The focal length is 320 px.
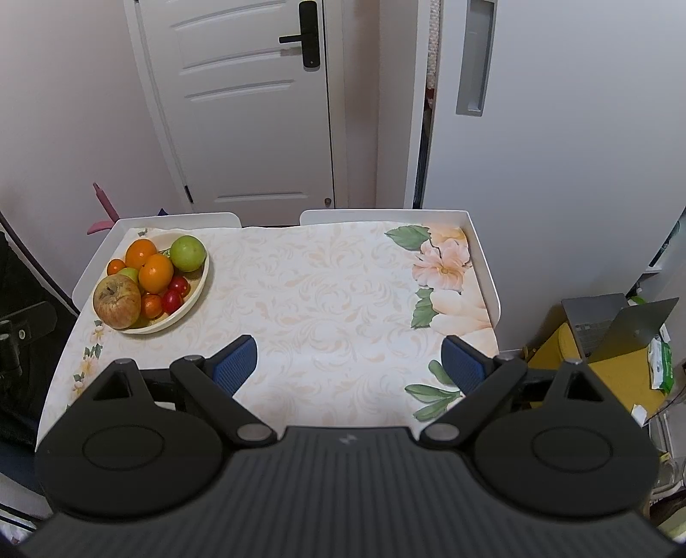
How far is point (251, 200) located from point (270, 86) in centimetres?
60.1

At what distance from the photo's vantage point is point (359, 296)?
0.426 m

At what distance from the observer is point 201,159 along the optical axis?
134.5 cm

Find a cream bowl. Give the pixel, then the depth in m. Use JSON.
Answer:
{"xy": [194, 300], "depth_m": 0.393}

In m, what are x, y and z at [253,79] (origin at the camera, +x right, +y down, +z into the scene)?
(-0.371, -0.742, 1.076)

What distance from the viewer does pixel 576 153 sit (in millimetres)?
467

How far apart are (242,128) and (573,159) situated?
4.053ft

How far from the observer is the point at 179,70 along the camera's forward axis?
1012 mm

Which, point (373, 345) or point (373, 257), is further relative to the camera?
point (373, 257)

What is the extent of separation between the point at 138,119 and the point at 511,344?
5.718ft

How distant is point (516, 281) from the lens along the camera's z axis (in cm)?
74.8

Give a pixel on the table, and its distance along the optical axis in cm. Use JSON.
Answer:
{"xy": [334, 292], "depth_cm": 43.4}

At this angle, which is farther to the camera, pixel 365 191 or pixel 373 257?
pixel 365 191

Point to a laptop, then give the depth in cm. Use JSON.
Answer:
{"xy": [608, 330], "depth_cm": 54.0}

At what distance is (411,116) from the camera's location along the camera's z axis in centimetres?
45.1

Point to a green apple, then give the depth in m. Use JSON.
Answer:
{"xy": [187, 253], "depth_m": 0.402}

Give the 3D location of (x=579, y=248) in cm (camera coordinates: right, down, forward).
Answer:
(59.4, -4.5, 65.5)

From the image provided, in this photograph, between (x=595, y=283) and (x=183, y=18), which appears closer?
(x=595, y=283)

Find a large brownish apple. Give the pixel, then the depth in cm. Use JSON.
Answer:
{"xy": [116, 300], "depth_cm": 32.2}

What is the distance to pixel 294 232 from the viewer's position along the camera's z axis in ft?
1.685

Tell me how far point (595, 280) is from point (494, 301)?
68.5 cm

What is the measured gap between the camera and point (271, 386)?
0.343 meters
